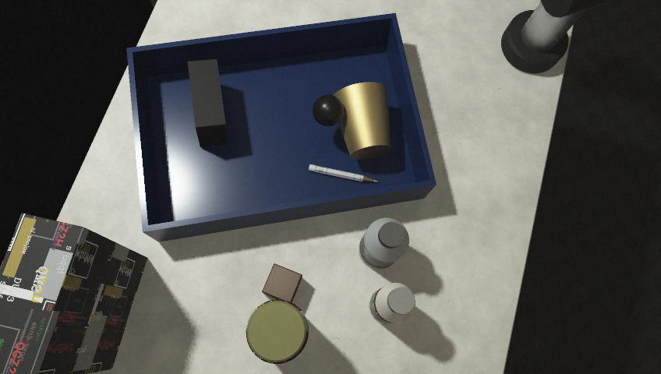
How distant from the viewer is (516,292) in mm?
737

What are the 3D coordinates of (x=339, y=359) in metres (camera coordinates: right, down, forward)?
(0.012, 0.229, 0.703)

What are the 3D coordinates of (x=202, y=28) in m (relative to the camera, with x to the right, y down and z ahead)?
(-0.200, -0.247, 0.824)

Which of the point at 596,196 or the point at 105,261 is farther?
the point at 596,196

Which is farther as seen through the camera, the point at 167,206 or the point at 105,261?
the point at 167,206

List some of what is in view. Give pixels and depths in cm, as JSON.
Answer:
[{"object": "cup", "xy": [365, 120], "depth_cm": 71.2}, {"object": "ball", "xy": [327, 110], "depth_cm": 69.8}, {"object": "bottle", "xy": [383, 243], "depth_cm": 62.4}, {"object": "jar", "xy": [277, 331], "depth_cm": 56.4}]

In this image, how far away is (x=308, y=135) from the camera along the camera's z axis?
78.2cm

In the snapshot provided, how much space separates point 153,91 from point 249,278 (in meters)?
0.315

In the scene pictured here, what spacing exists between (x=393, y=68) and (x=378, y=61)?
0.035m

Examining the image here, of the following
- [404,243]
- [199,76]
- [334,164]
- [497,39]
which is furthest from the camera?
[497,39]

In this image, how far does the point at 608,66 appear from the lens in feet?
6.026

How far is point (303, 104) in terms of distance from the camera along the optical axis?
0.795 m

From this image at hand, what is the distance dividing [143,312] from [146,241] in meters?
0.096

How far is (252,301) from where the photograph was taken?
2.355 feet

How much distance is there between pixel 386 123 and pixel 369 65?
0.136 metres

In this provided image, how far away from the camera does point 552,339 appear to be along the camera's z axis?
1581 mm

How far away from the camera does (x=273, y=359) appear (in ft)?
1.827

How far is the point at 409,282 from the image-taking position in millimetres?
734
